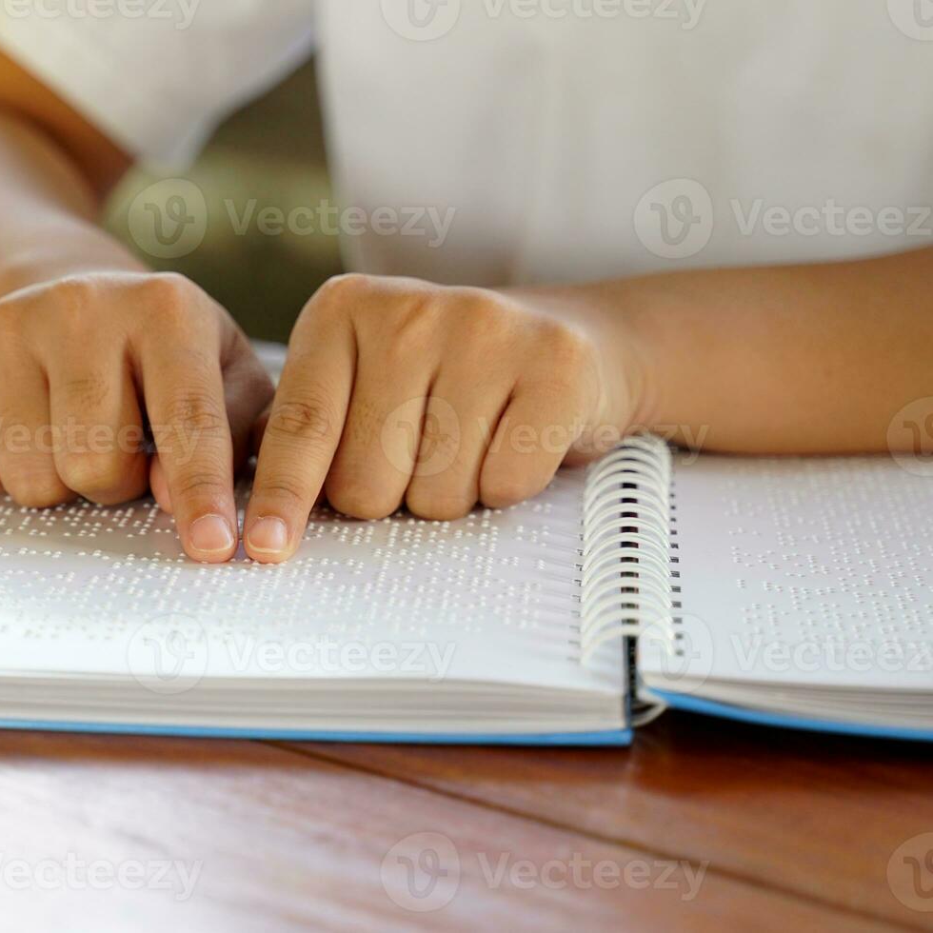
Question: Please give distance of the open book page at pixel (129, 584) from the spiral binding at pixel (626, 547). A rough figure will do.
Answer: About 12 cm.

Question: Looking at this photo, what's the depth of the open book page at pixel (129, 584)? A rough figure will do.
Answer: About 50 cm.

Question: Is it the case that the surface at (906, 48) is closer to the camera than the surface at (364, 581)?
Answer: No.

Question: the depth at the spiral binding? A rough figure will do.
Answer: About 50 cm.

Question: I want to know how far the surface at (149, 781) is from the surface at (906, 48). A rough figure will do.
Answer: About 36 cm.

